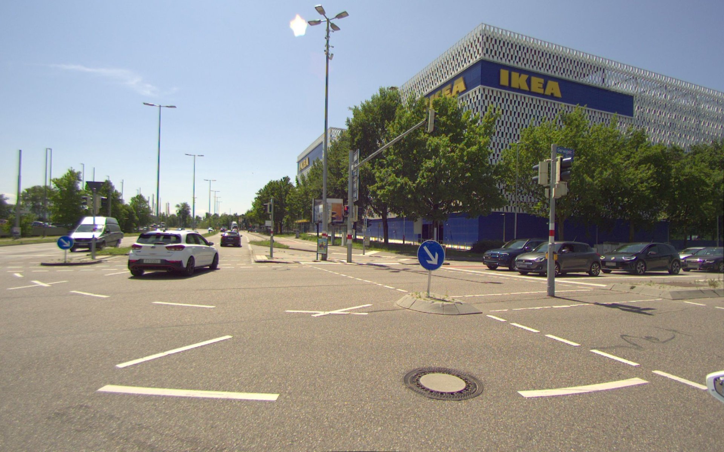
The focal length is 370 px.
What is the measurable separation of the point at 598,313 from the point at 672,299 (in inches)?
126

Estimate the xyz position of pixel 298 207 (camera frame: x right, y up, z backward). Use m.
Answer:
(-13.87, 4.29, -77.90)

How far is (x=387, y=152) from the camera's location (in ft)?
125

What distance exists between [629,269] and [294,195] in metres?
57.3

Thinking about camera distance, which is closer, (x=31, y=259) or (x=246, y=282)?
(x=246, y=282)

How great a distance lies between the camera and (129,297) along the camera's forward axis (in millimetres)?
7811

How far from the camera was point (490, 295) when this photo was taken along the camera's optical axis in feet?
27.9

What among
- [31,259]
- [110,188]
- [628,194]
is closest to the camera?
[31,259]

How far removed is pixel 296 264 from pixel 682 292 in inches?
521

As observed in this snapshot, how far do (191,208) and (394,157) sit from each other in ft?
116

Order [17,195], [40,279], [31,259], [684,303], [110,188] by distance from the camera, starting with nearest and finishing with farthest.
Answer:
[684,303]
[40,279]
[31,259]
[17,195]
[110,188]

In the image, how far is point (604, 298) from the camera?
8.44 metres

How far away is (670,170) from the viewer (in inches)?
1408

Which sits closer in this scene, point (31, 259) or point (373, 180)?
point (31, 259)

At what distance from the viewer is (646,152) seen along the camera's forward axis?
35101 millimetres

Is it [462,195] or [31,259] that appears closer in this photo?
[31,259]

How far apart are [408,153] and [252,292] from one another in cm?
3447

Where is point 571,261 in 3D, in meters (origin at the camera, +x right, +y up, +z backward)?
(8.78, -1.36, -15.74)

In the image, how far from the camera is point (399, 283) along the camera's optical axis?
1072cm

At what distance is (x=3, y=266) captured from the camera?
13.5m

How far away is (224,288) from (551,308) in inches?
290

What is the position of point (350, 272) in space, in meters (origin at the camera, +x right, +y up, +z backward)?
(-0.54, -1.55, -13.84)

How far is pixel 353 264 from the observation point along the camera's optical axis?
693 inches
